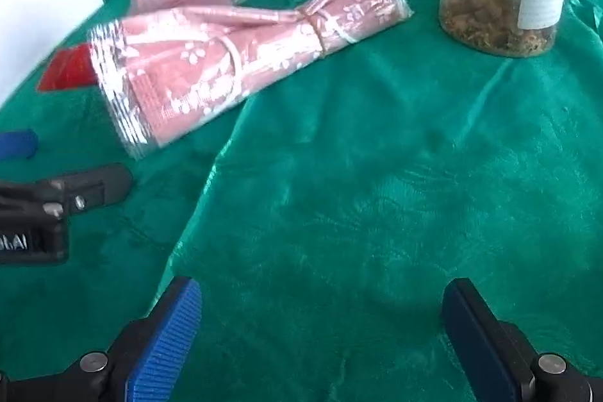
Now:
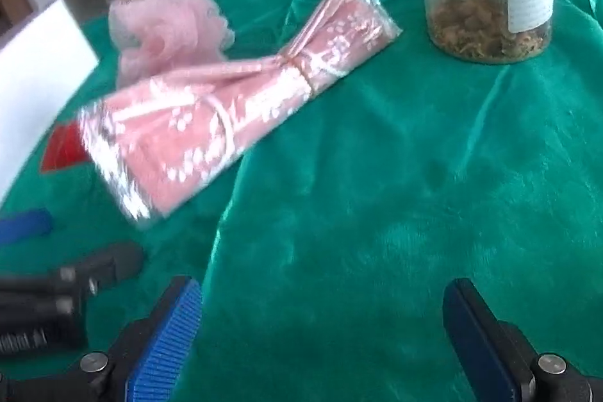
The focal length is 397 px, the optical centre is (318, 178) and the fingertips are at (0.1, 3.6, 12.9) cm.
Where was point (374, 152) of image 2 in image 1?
[378, 113]
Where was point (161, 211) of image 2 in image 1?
[158, 140]
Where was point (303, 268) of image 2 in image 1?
[298, 209]
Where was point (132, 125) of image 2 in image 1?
[145, 51]
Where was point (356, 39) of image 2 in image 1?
[371, 11]
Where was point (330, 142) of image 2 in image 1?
[333, 101]
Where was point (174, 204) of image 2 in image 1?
[173, 136]
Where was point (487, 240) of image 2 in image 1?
[479, 205]
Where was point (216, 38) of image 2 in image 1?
out of view
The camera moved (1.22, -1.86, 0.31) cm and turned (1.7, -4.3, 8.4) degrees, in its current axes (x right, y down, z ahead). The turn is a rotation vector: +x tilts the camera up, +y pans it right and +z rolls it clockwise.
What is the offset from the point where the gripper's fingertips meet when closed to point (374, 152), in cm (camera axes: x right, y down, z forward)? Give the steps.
In image 1: (378, 113)
Lens distortion: small
With the camera's turn undone = (378, 113) rotated by (-1.7, 4.3, -8.4) degrees = (399, 114)
Shift in y = 114 - 152 = -38 px
Pixels from centre = 114 - 178 = -64 px
Depth = (focal length × move down - pixels from centre × move ahead) / shift = (397 × (-1.86) - (-64) × 0.31) / (-38) = (-738.42 - (-19.84)) / (-38) = -718.58 / (-38) = 18.9 cm
Right of the camera = (x - centre x) × depth / focal length = (374 - 318) × 18.9 / 397 = 2.7 cm
Down from the camera = (y - centre y) × depth / focal length = (152 - 178) × 18.9 / 397 = -1.2 cm
From the fingertips = (right, down, depth) - fingertips = (2.7, -1.2, 18.9) - (0.1, 3.6, 12.9) = (2.6, -4.8, 6.0) cm
Between the fingers? no
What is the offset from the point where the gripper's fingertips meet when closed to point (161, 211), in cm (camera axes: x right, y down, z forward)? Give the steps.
In image 1: (158, 140)
Lens distortion: too large to triangulate
Depth by eye ≈ 18.6 cm
Right of the camera ≈ -7.8 cm
Down from the camera ≈ 1.7 cm
From the fingertips = (right, down, depth) - fingertips = (-7.8, 1.7, 18.6) - (0.1, 3.6, 12.9) = (-7.9, -1.9, 5.7) cm
Between the fingers? no
